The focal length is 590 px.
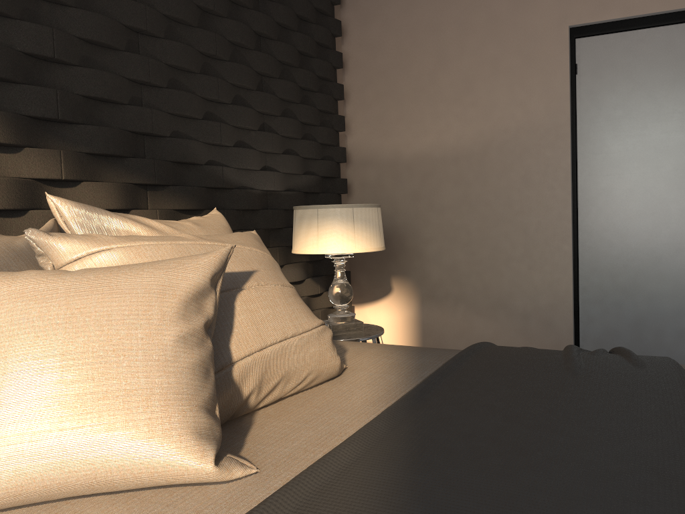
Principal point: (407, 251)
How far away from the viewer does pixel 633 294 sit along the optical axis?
335 centimetres

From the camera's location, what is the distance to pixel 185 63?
248 centimetres

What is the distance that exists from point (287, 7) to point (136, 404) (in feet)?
9.11

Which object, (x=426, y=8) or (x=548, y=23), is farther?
(x=426, y=8)

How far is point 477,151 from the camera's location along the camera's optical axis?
361 cm

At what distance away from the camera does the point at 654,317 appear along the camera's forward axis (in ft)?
10.9

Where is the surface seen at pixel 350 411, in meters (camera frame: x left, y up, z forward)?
(0.12, -0.35, 1.29)

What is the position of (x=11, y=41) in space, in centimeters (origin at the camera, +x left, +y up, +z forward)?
(123, 66, 184)

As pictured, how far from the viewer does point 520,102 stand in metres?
3.48

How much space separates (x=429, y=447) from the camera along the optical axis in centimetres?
103

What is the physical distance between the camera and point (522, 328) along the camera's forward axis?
357cm

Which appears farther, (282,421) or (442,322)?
(442,322)

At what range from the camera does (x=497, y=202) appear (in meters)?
3.58

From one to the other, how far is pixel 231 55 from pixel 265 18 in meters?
0.35

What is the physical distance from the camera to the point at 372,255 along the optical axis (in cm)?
395

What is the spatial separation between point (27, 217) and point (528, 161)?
2549 millimetres

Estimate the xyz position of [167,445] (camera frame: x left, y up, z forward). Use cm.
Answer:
(37, -30, 90)

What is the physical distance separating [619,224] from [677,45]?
39.7 inches

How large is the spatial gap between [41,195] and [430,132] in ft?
7.59

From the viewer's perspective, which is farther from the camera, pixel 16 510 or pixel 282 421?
pixel 282 421

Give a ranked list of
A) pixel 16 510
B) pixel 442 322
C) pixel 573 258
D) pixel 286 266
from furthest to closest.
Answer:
pixel 442 322, pixel 573 258, pixel 286 266, pixel 16 510

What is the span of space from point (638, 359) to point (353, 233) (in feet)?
4.80

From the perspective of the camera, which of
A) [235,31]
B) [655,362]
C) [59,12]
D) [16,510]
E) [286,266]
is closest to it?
[16,510]
